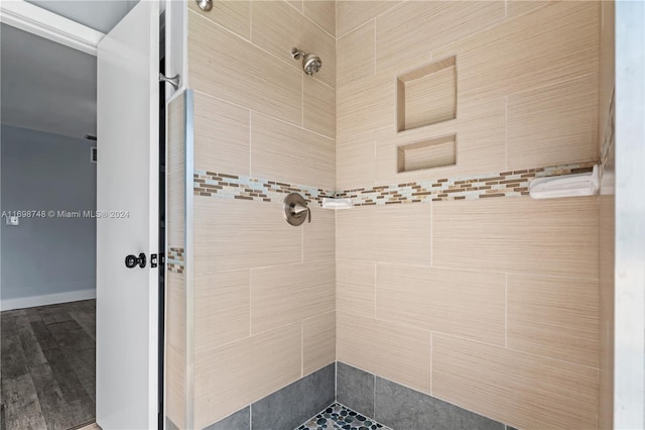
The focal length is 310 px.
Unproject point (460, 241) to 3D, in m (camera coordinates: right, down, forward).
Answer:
(0.57, 0.11, 1.27)

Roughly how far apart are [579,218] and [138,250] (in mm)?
1635

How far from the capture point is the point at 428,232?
136 cm

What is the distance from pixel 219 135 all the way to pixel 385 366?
4.29 feet

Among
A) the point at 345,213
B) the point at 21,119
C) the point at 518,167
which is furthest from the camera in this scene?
the point at 21,119

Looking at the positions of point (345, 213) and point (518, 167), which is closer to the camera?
point (518, 167)

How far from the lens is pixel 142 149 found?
1252 mm

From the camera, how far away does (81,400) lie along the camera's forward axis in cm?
180

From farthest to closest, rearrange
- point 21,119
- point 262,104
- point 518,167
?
point 21,119 → point 262,104 → point 518,167

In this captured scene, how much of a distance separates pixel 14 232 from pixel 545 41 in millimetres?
5411

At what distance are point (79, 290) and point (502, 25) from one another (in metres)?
5.53

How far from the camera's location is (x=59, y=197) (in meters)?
3.90

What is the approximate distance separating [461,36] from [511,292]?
1056mm

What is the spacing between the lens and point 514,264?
1.14m

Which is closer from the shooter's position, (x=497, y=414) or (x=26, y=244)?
(x=497, y=414)

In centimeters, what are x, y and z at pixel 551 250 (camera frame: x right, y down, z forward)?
(80, 13, 107)

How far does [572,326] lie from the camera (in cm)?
103

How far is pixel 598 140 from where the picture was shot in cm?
97

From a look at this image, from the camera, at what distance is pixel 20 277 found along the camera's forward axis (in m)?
3.91

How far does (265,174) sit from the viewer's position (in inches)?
53.8

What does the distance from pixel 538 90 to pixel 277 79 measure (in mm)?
1069

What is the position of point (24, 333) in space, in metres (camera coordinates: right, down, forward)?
(-2.91, 1.16, 2.99)

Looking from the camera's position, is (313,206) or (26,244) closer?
(313,206)
